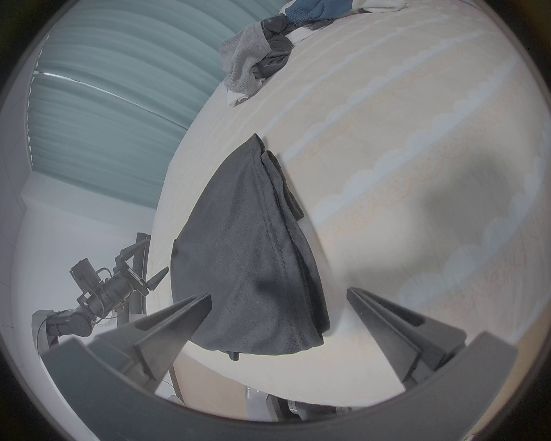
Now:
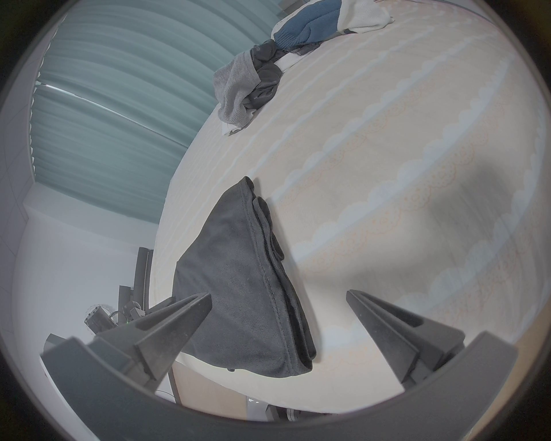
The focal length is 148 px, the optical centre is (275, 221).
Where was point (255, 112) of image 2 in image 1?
[264, 80]
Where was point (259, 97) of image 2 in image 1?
[270, 64]
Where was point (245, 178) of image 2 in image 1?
[255, 135]
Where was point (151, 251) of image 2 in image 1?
[149, 236]
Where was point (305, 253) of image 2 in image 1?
[334, 209]
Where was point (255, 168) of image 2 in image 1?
[265, 129]
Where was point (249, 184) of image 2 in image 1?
[258, 140]
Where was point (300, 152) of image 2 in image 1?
[320, 107]
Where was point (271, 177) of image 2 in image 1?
[286, 134]
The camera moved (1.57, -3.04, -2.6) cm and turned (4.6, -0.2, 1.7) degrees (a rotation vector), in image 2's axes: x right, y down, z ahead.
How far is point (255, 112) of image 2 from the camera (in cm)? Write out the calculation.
In image 1: (264, 80)
Lens distortion: too large to triangulate
Estimated depth ≈ 30.5 cm
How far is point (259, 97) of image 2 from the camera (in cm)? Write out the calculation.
In image 1: (270, 64)
Lens distortion: too large to triangulate
Estimated depth ≈ 26.6 cm
